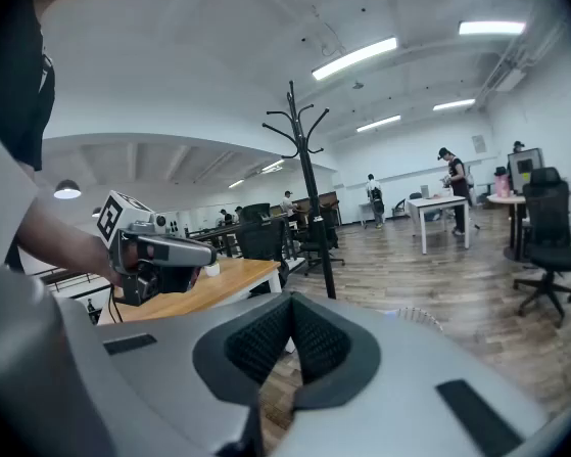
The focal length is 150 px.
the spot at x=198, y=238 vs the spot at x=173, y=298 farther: the spot at x=198, y=238
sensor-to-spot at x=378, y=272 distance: 1.84 m
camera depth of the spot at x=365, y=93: 2.60 m
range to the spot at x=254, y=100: 2.32 m
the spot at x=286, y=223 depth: 2.84 m
